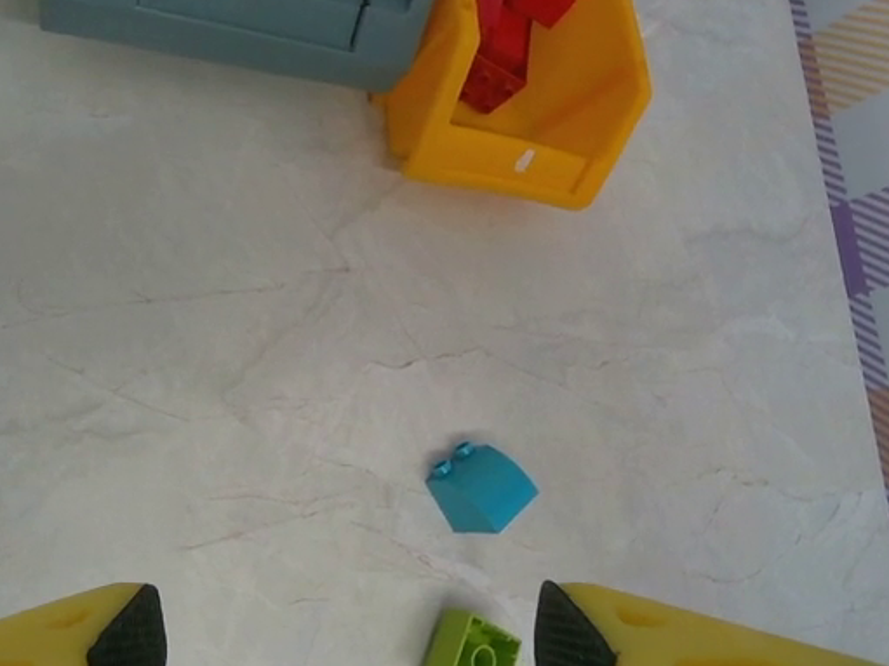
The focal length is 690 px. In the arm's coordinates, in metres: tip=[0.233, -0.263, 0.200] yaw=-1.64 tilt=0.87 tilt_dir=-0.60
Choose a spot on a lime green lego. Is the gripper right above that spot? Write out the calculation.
Lime green lego: at (472, 654)
Where the gripper would land: (85, 577)
Offset right in the picture: about 0.156 m
Offset up in the picture: about -0.035 m
Picture right, in the arm's axes = (cos(yaw), sin(yaw)) = (cos(-1.64), sin(-1.64)) = (-0.069, -0.998)
Picture up, in the arm's axes = (-sin(yaw), cos(yaw)) = (0.998, -0.069)
Move = offset right * picture right + offset up * picture up = 0.156 * (-0.069, -0.998) + (-0.035) * (0.998, -0.069) = (-0.046, -0.153) m
New position = tip + move = (0.233, -0.263) + (-0.046, -0.153) = (0.187, -0.416) m
Length of the move = sqrt((-0.046)^2 + (-0.153)^2) = 0.160 m
Lined up (within 0.02 m)? 0.160 >= 0.02, so no
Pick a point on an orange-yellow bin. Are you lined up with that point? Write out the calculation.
Orange-yellow bin: at (538, 167)
Where the gripper would land: (85, 577)
Offset right in the picture: about 0.192 m
Offset up in the picture: about 0.195 m
Picture right, in the arm's axes = (cos(yaw), sin(yaw)) = (cos(-1.64), sin(-1.64)) = (-0.069, -0.998)
Picture up, in the arm's axes = (-sin(yaw), cos(yaw)) = (0.998, -0.069)
Move = offset right * picture right + offset up * picture up = 0.192 * (-0.069, -0.998) + 0.195 * (0.998, -0.069) = (0.181, -0.205) m
New position = tip + move = (0.233, -0.263) + (0.181, -0.205) = (0.414, -0.468) m
Length of the move = sqrt(0.181^2 + (-0.205)^2) = 0.273 m
Lined up (within 0.02 m)? 0.273 >= 0.02, so no
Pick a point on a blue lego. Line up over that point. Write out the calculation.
Blue lego: at (477, 486)
Where the gripper would land: (85, 577)
Offset right in the picture: about 0.158 m
Offset up in the picture: about 0.036 m
Picture right, in the arm's axes = (cos(yaw), sin(yaw)) = (cos(-1.64), sin(-1.64)) = (-0.069, -0.998)
Picture up, in the arm's axes = (-sin(yaw), cos(yaw)) = (0.998, -0.069)
Move = offset right * picture right + offset up * picture up = 0.158 * (-0.069, -0.998) + 0.036 * (0.998, -0.069) = (0.025, -0.160) m
New position = tip + move = (0.233, -0.263) + (0.025, -0.160) = (0.258, -0.423) m
Length of the move = sqrt(0.025^2 + (-0.160)^2) = 0.162 m
Lined up to begin with (within 0.02 m)? 0.162 >= 0.02, so no
